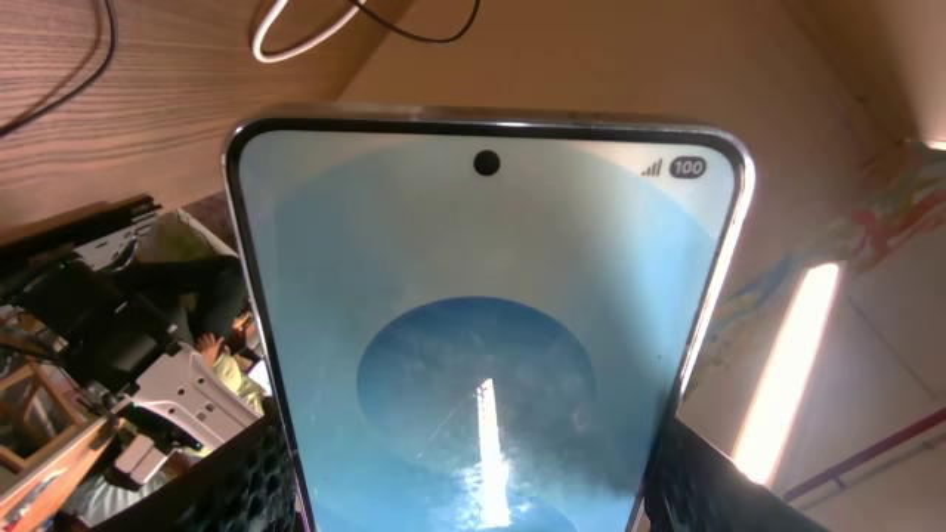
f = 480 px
tip-to-phone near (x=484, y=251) offset (centimeters; positive means left and up and forward): 0, 4, -1
